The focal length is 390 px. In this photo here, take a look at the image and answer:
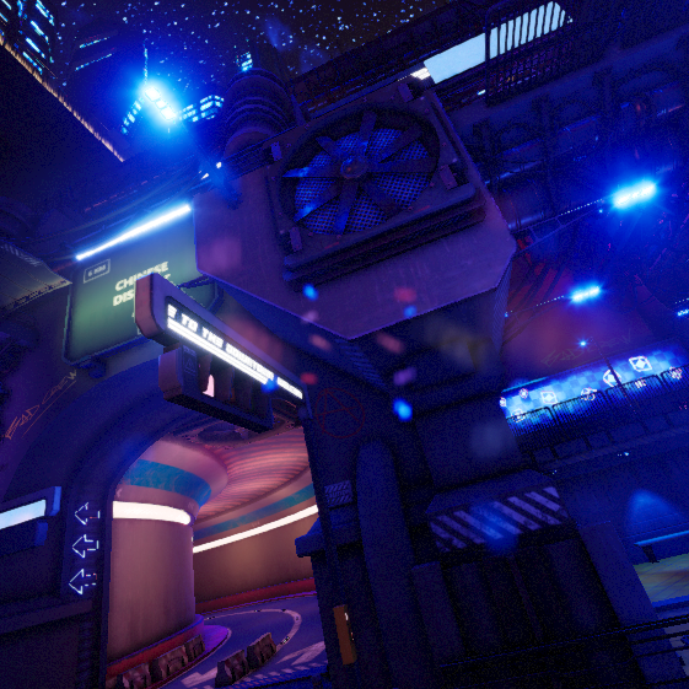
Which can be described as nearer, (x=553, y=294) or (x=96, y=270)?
(x=96, y=270)

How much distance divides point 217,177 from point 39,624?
17.8 meters

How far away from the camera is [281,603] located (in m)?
40.5

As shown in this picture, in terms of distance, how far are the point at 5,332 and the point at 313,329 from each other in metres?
16.6

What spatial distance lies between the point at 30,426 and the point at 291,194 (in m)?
16.1

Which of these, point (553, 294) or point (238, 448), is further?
point (238, 448)

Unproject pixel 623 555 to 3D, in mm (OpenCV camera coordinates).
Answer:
(5130, 3880, 7173)

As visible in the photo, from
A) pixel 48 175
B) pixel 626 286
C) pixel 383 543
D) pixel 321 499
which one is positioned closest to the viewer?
pixel 321 499

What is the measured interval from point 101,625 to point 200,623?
472 inches

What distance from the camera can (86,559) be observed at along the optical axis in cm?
1838

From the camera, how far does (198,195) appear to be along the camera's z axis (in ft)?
37.8

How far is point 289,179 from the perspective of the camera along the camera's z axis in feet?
31.9

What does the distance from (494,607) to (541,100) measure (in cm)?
1163

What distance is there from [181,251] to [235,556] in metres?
50.6

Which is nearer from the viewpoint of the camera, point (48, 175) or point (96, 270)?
point (96, 270)

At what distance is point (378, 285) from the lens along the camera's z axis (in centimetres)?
851

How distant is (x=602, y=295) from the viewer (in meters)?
25.4

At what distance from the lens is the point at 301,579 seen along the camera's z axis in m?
46.4

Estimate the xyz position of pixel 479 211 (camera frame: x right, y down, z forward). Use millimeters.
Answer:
(2791, -2742, 8055)

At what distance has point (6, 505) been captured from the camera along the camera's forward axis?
13169 mm

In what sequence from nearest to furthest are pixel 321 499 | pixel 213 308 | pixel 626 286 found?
pixel 321 499 < pixel 213 308 < pixel 626 286

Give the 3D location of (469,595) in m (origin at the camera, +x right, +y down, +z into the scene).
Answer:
(2.49, 4.97, 7.80)

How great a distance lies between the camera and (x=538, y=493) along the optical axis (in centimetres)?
849
